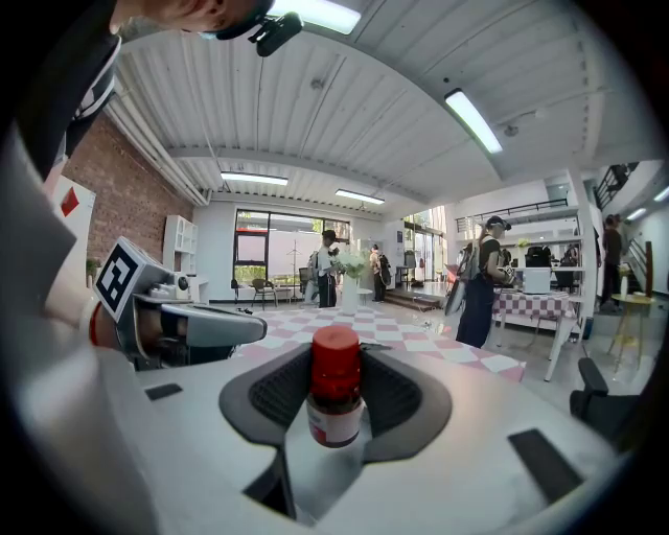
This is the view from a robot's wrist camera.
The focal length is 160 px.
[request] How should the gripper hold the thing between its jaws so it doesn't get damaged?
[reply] Keep a gentle, even squeeze around it and hold it upright so it doesn't slip or get crushed.
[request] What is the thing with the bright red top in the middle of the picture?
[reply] A small bottle with a red cap
[request] How far into the scene is the small bottle at x=335, y=402, counting from the camera (feet)?
[reply] 0.3 feet.
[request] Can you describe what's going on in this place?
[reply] A gripper holds a small container in the foreground of a bright, open room with a white ribbed ceiling, a brick wall and large windows. Several people are standing around the room, some near tables with checked coverings. Part of a person wearing a head-mounted device is visible at the upper left.
[request] Quick one: depth of the surface at x=442, y=229 (feet)?
[reply] 14.5 feet.
